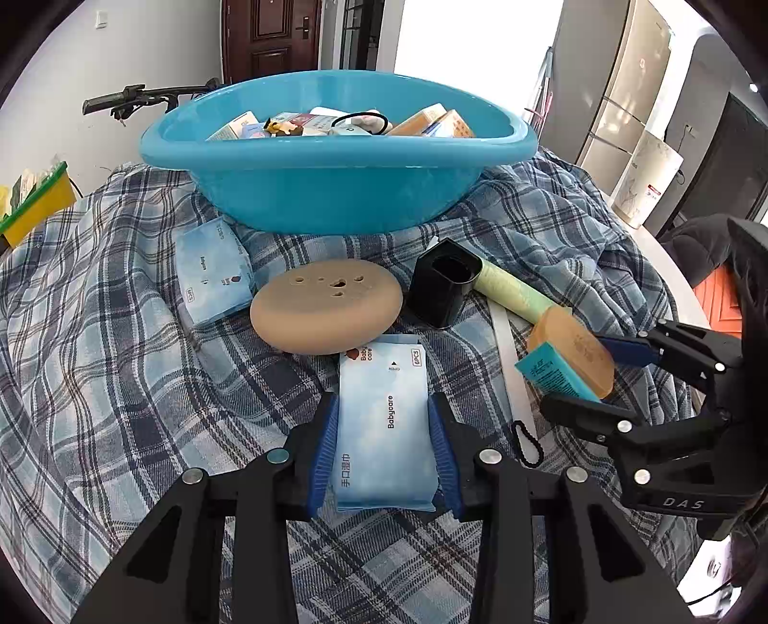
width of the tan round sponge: 8 cm
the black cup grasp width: 3 cm
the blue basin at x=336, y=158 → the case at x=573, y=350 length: 15 cm
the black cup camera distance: 15 cm
